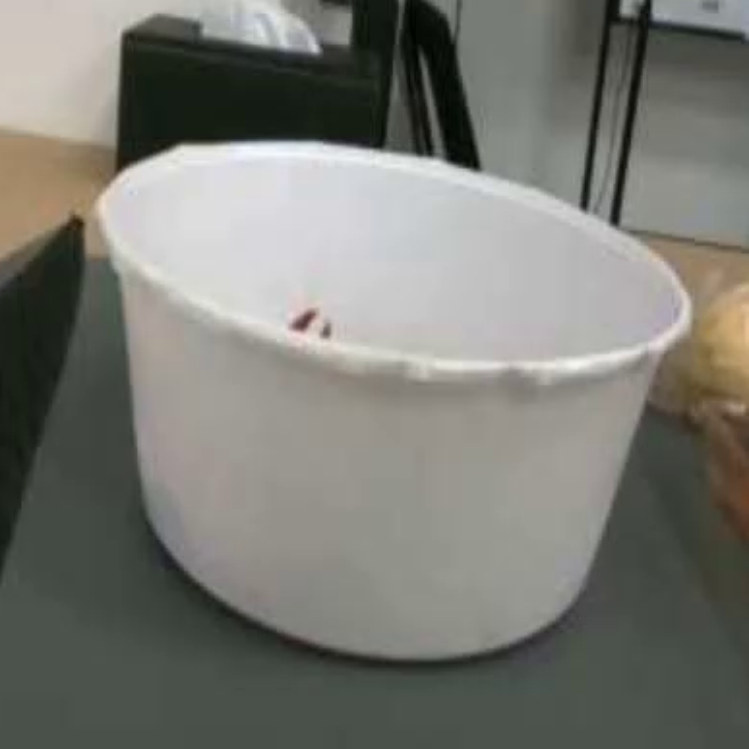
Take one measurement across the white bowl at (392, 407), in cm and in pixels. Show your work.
True size ≈ 17.4 cm
Edges: (127, 331), (620, 472)
Size in the image = √((620 - 127)² + (472 - 331)²) = 513 px
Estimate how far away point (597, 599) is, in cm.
36.9
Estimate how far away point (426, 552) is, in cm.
29.8
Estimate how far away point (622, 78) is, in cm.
299.0
